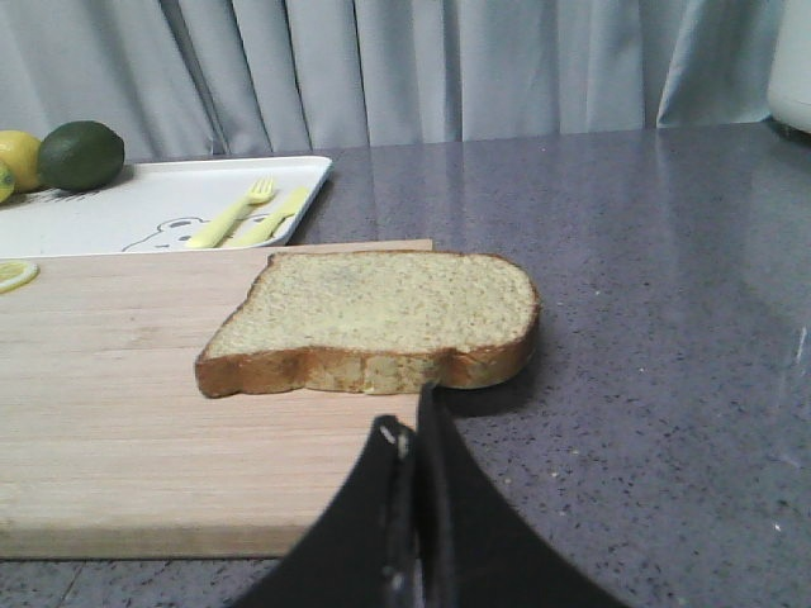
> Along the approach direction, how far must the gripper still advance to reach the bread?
6.0 in.
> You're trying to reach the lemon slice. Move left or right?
Left.
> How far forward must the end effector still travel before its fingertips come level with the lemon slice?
10.4 in.
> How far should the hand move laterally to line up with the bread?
Left: 0.9 in.
